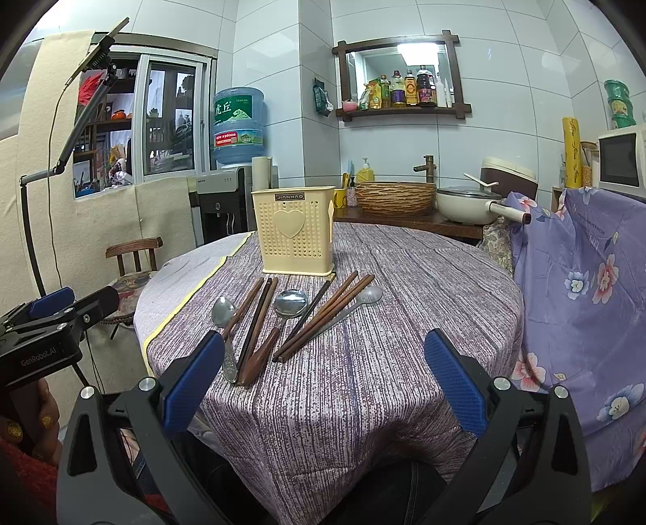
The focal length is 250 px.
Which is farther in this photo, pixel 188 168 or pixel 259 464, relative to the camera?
pixel 188 168

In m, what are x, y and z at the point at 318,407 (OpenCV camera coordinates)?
(-0.004, 0.118, 0.175)

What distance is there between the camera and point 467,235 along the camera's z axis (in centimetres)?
79.8

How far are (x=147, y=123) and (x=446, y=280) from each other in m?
1.351

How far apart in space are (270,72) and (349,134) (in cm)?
59.2

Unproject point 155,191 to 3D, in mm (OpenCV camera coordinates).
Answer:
(-768, -317, 914)

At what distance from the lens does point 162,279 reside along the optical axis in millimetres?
437

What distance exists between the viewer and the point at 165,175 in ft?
3.249

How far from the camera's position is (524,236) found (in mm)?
622

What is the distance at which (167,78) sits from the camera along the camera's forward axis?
2.780ft

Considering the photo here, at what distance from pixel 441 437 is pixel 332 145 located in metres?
1.396

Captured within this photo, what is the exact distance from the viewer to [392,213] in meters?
0.976

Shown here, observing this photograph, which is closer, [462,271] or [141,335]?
[141,335]

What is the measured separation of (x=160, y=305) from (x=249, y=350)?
0.695ft

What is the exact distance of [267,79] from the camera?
102.7 cm

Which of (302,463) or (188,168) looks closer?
(302,463)

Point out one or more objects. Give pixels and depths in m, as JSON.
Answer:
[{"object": "counter", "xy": [403, 282], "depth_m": 0.398}, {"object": "cream plastic holder", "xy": [296, 230], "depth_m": 0.420}]

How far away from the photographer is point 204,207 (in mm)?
1107
